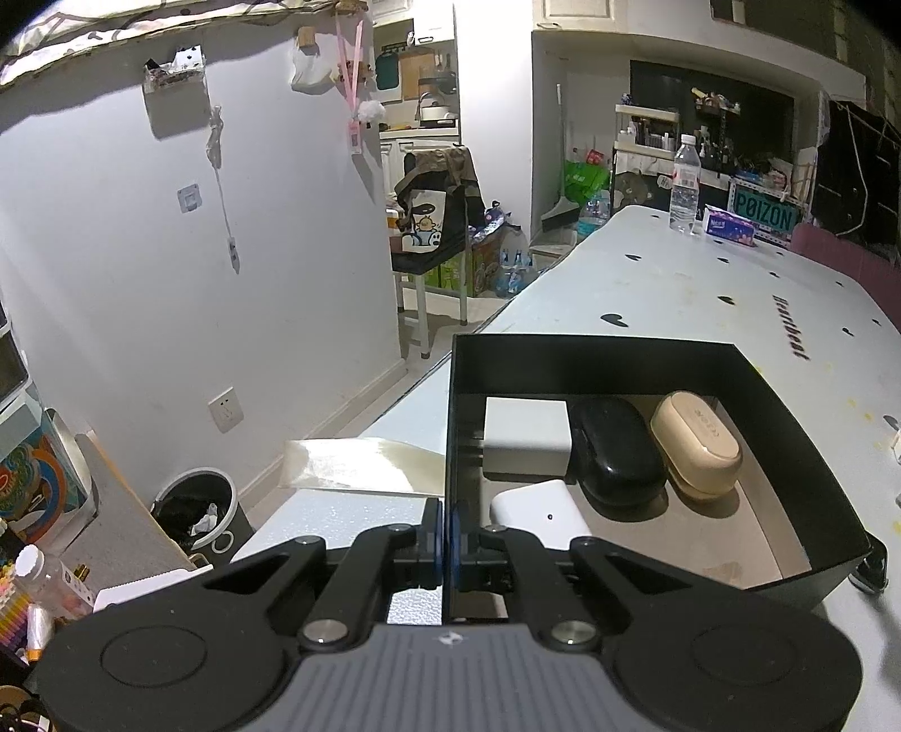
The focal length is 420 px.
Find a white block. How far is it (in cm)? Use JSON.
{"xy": [527, 433], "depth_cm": 23.5}
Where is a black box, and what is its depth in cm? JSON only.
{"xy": [539, 367], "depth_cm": 26.1}
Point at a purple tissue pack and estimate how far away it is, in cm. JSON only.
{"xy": [724, 224], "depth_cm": 72.9}
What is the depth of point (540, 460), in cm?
23.4
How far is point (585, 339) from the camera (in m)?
0.249
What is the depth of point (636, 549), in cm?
20.2
